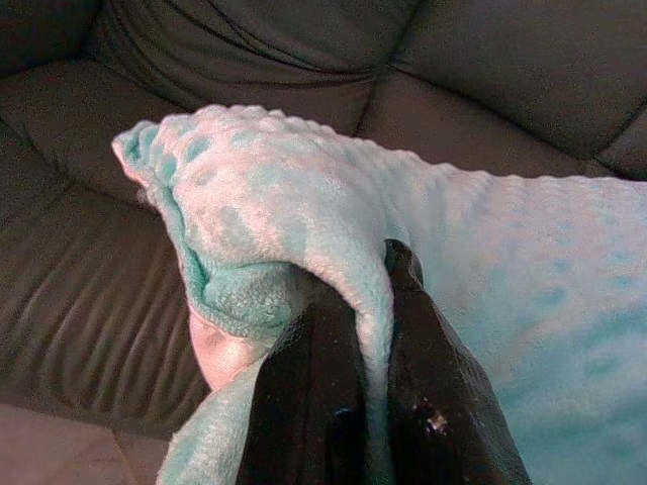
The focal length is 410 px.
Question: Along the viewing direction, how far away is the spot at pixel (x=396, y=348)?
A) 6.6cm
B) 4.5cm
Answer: A) 6.6cm

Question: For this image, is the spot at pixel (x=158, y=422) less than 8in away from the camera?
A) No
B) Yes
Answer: A) No

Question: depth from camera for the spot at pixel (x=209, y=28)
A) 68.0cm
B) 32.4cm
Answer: A) 68.0cm

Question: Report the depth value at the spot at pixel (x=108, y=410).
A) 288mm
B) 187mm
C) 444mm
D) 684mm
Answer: C) 444mm

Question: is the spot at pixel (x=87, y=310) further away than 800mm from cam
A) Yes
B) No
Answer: B) No

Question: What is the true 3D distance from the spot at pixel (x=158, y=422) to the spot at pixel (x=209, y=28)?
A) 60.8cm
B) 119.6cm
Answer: A) 60.8cm

